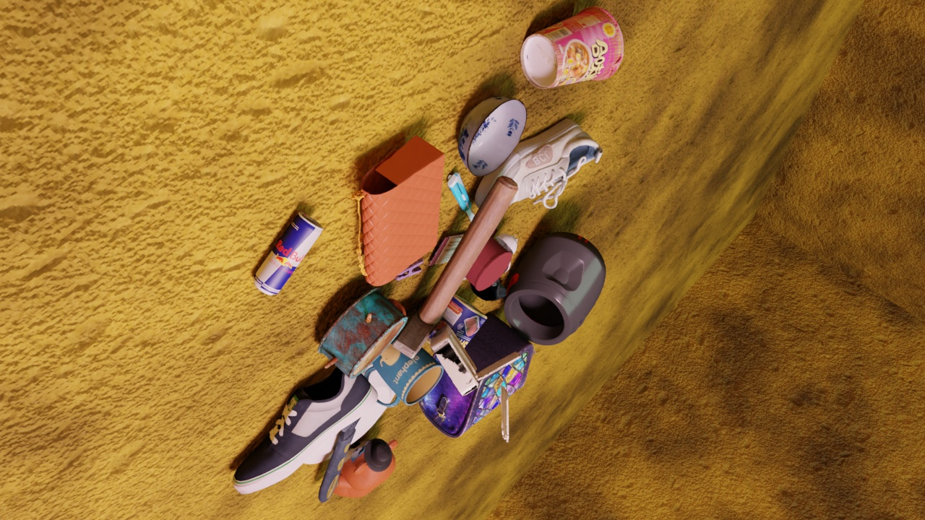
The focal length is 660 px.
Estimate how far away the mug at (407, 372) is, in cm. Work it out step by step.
Edges: (426, 351), (377, 401)
True size across the line of sight ≈ 11.1 cm
Size in pixels = sqrt((426 - 377)^2 + (401 - 351)^2) = 70 px
Depth = focal length * true size / size in pixels = 660 * 11.1 / 70 = 104.7 cm
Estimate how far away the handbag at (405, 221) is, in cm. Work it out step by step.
Edges: (404, 144), (392, 281)
True size across the line of sight ≈ 16.8 cm
Size in pixels = sqrt((404 - 392)^2 + (281 - 144)^2) = 138 px
Depth = focal length * true size / size in pixels = 660 * 16.8 / 138 = 80.3 cm
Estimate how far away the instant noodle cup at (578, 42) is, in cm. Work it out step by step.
Edges: (525, 77), (621, 31)
True size across the line of sight ≈ 14.0 cm
Size in pixels = sqrt((621 - 525)^2 + (77 - 31)^2) = 106 px
Depth = focal length * true size / size in pixels = 660 * 14.0 / 106 = 87.2 cm
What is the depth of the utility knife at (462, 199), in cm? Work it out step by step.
Edges: (452, 173), (471, 221)
True size across the line of sight ≈ 7.6 cm
Size in pixels = sqrt((471 - 452)^2 + (221 - 173)^2) = 52 px
Depth = focal length * true size / size in pixels = 660 * 7.6 / 52 = 96.5 cm
